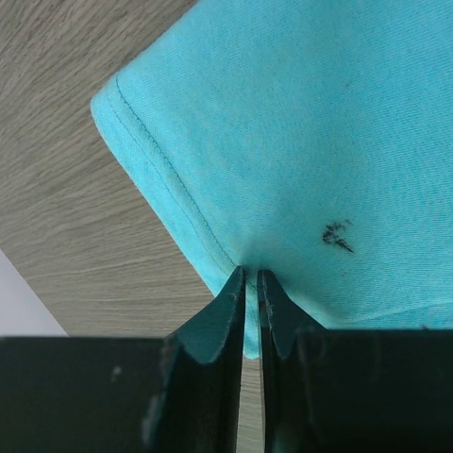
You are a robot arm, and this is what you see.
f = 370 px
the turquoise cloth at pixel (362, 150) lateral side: right
